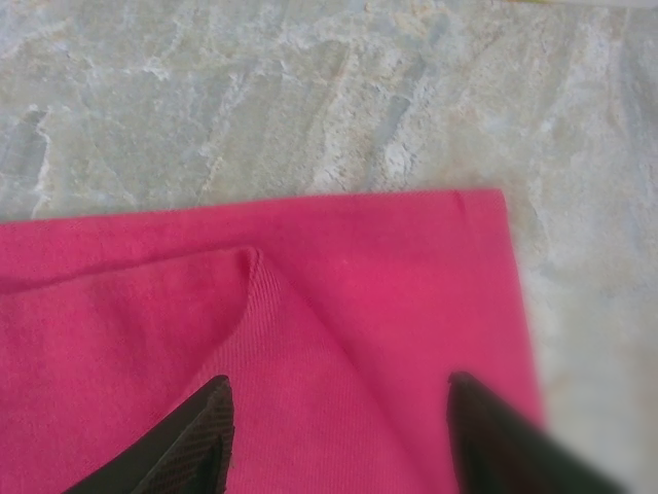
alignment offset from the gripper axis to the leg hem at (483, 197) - 6.9 centimetres right and 1.2 centimetres up
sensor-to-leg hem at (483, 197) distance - 19.0 centimetres
